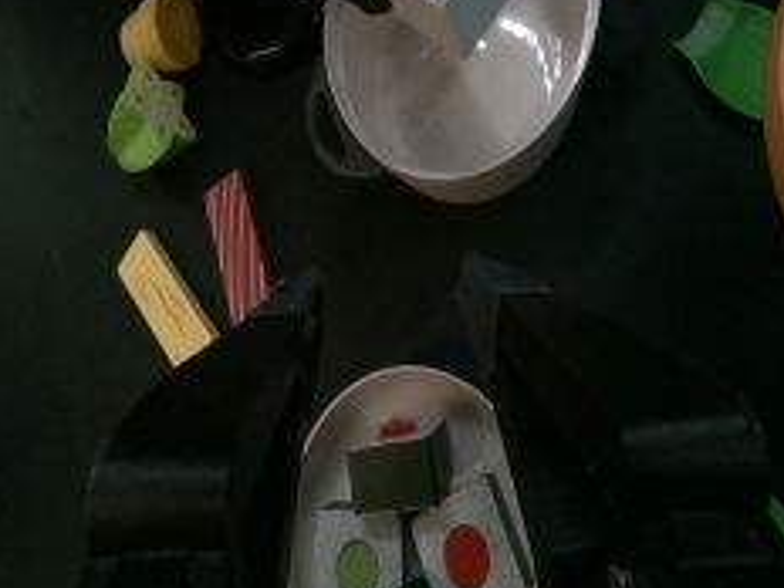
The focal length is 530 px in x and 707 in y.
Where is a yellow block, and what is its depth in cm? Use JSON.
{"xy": [147, 272], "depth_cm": 31.1}
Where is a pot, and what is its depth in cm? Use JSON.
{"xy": [474, 130], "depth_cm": 27.0}
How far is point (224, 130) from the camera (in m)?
0.331
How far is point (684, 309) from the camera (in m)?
0.229
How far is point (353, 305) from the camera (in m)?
0.280
